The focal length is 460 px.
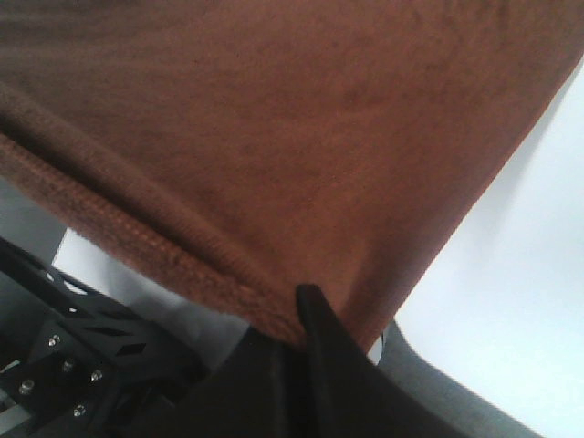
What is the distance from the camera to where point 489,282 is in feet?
1.055

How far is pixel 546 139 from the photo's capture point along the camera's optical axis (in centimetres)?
30.6

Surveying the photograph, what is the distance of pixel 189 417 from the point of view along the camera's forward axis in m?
0.064

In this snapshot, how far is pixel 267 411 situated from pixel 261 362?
0.60 inches

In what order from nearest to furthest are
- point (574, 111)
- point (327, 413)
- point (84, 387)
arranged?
point (327, 413), point (574, 111), point (84, 387)

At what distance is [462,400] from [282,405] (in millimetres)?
312

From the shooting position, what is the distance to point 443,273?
0.330 metres

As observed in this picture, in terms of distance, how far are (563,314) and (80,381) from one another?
0.384 m

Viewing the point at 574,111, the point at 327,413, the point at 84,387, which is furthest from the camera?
the point at 84,387

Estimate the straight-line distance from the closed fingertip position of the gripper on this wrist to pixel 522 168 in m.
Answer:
0.252

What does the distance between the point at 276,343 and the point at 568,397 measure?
0.312 metres

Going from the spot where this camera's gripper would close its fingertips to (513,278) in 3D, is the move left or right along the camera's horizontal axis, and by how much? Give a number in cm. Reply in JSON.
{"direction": "right", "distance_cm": 15.2}

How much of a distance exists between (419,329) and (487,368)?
52 mm

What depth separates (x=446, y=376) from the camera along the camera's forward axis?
1.098ft

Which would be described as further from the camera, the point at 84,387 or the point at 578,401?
the point at 84,387

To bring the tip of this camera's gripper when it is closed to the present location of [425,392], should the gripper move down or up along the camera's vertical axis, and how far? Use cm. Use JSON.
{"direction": "down", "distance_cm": 10.9}

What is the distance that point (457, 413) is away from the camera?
334 millimetres

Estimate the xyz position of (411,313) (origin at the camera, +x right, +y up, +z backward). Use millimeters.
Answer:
(89, -82, -339)

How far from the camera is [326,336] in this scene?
91mm

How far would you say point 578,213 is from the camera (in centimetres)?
30.3

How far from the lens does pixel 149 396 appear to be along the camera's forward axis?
0.459m

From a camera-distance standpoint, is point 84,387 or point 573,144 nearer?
point 573,144

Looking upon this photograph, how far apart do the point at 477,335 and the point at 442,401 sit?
0.185ft

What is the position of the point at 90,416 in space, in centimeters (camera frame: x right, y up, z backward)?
(-17.4, -18.4, -39.8)

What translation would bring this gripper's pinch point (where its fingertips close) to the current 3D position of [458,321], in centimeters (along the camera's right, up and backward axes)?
(11.9, -5.4, -20.9)

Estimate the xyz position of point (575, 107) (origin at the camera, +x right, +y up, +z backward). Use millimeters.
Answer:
(184, 63, -300)

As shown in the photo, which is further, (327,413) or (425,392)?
(425,392)
